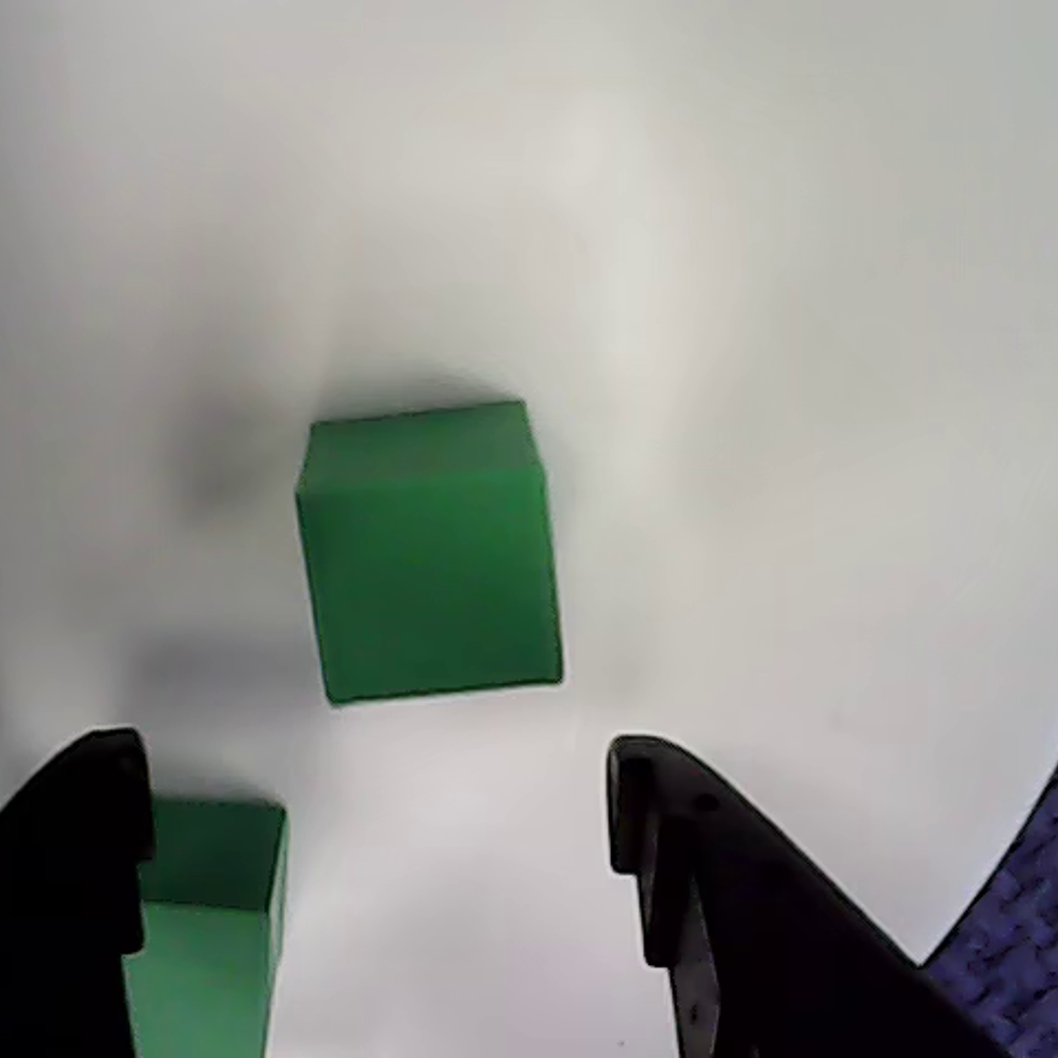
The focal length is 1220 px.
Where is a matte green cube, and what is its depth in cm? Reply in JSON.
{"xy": [424, 508], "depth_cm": 10.0}
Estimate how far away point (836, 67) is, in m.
0.108
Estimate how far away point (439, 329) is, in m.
0.113
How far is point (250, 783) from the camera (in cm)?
12.4
